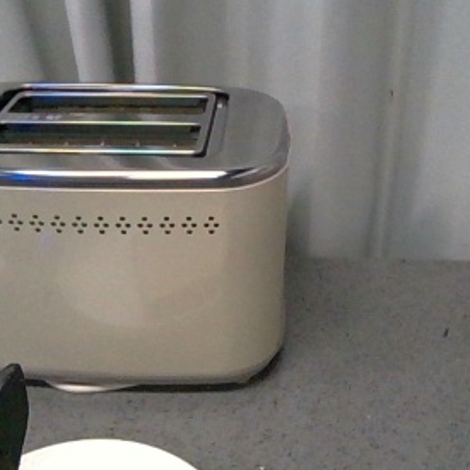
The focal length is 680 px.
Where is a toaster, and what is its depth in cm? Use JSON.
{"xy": [101, 223], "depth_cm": 41.5}
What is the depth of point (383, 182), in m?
0.668
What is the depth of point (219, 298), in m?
0.446
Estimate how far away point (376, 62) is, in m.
0.605
